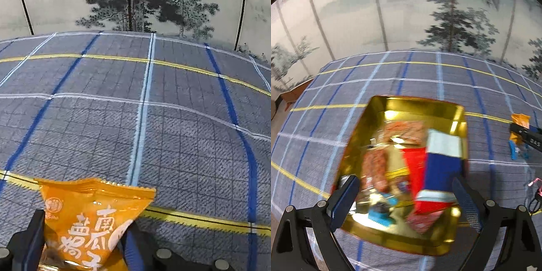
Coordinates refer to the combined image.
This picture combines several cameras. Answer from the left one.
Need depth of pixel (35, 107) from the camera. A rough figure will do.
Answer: I'd say 0.20 m.
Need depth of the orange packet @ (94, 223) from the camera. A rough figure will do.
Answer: I'd say 0.09 m.
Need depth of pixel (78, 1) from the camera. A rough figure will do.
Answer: I'd say 0.69 m.
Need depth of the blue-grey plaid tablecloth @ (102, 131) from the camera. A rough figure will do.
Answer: I'd say 0.18 m.
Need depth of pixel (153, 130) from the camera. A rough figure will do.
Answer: I'd say 0.18 m.
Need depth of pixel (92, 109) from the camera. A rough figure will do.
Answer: I'd say 0.20 m.
